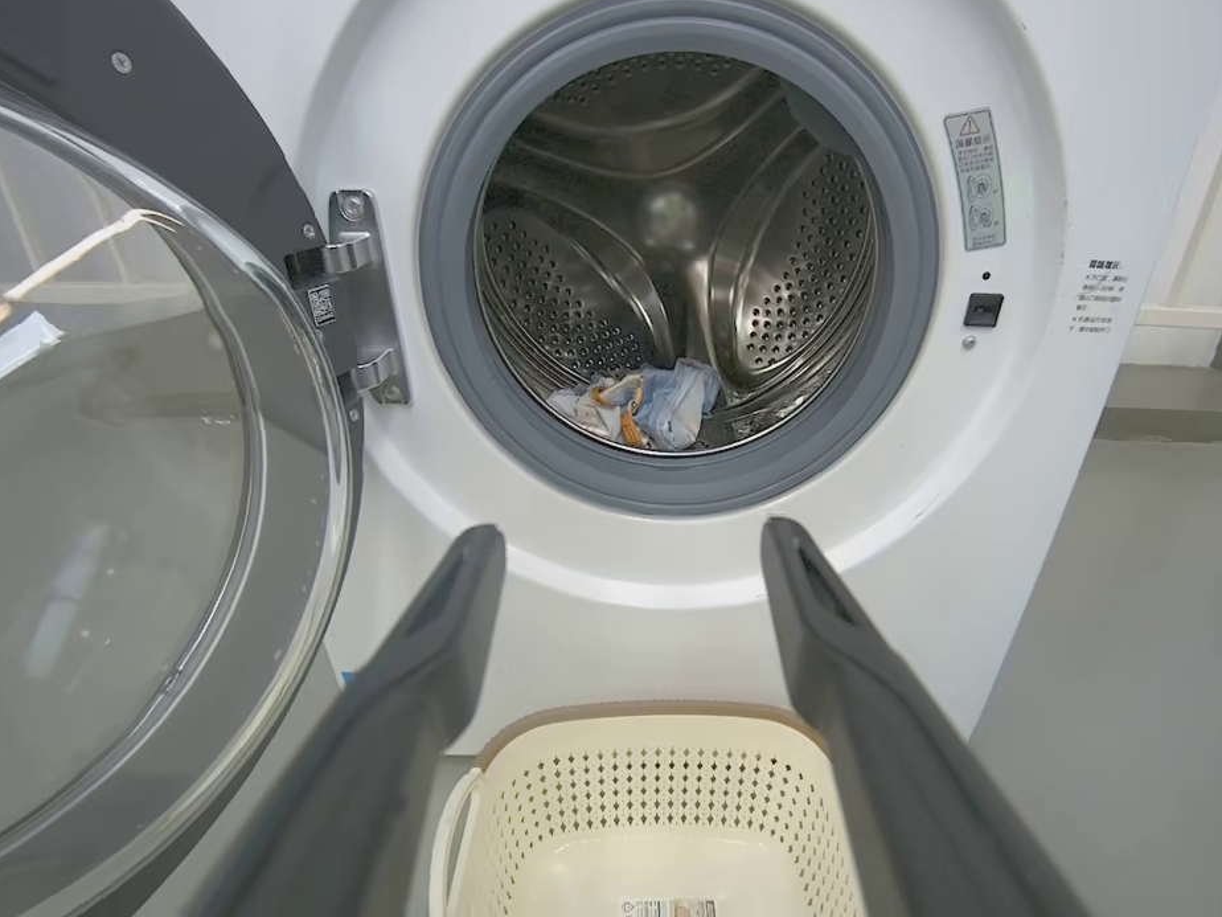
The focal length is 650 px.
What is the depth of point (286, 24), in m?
0.322
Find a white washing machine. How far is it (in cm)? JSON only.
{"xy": [250, 270], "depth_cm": 23.1}
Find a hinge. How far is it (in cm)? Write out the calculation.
Position in the image: (339, 273)
Edge pixels: (328, 217), (360, 390)
Span in the image = sqrt((360 - 328)^2 + (390 - 217)^2) = 176 px
True span ≈ 10.5 cm
Distance from the camera = focal length * true span / span in the image = 650 * 10.5 / 176 = 38.8 cm
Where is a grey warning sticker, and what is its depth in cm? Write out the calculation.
Position in the image: (974, 147)
Edge pixels: (967, 112), (989, 247)
Span in the image = sqrt((989 - 967)^2 + (247 - 112)^2) = 137 px
True span ≈ 8.0 cm
Distance from the camera = focal length * true span / span in the image = 650 * 8.0 / 137 = 38.0 cm
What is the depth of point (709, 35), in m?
0.336
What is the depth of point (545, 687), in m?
0.558
